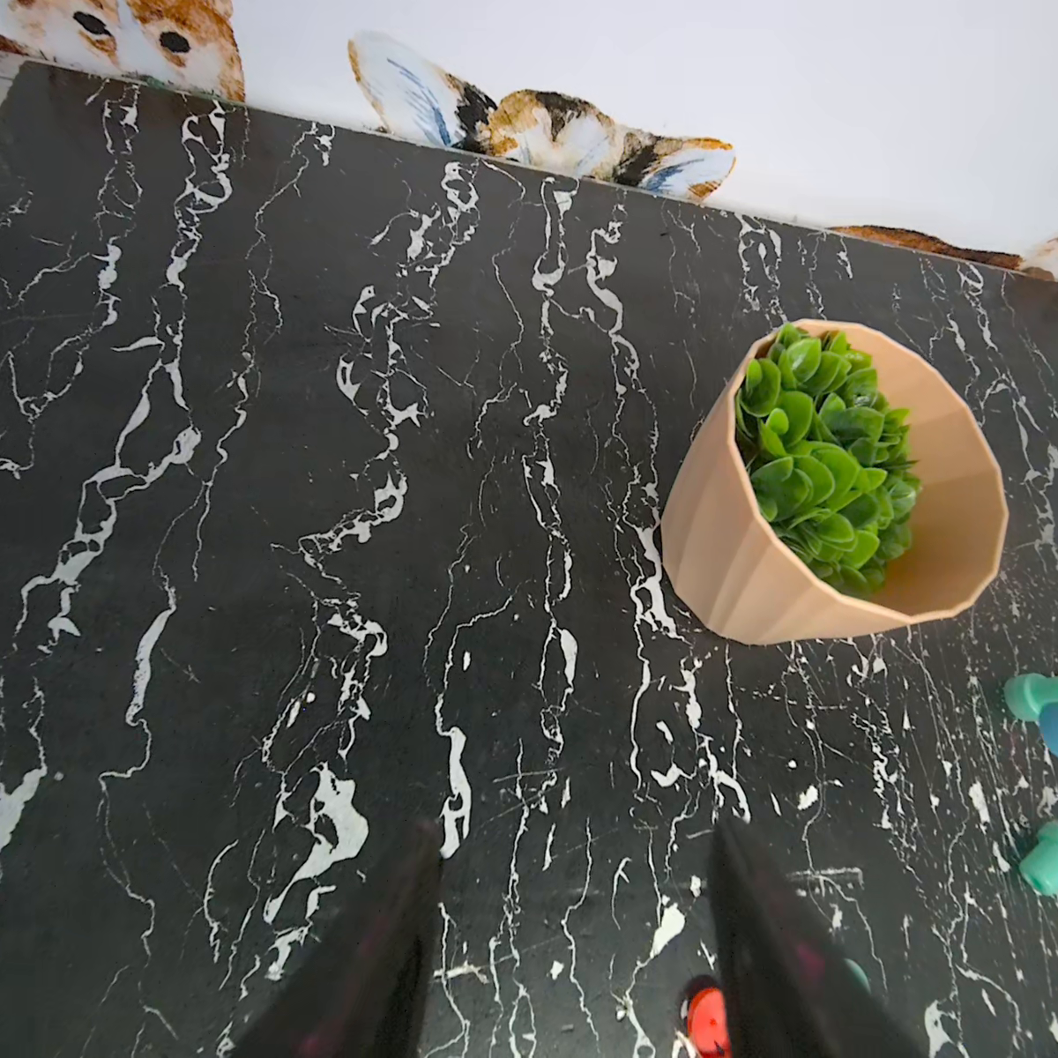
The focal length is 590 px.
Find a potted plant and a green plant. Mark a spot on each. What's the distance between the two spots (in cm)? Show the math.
Potted plant: pixel (743, 556), depth ≈ 24.6 cm
Green plant: pixel (820, 435), depth ≈ 23.9 cm
Offset in the image plane ≈ 5.5 cm
Depth offset = 24.6 − 23.9 = 0.7 cm
Straight-line distance = √(offset in the image plane² + depth offset²) = √(5.5² + 0.7²) = 5.5 cm
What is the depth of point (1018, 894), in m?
0.324
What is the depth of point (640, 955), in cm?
26.9
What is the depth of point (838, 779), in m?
0.322
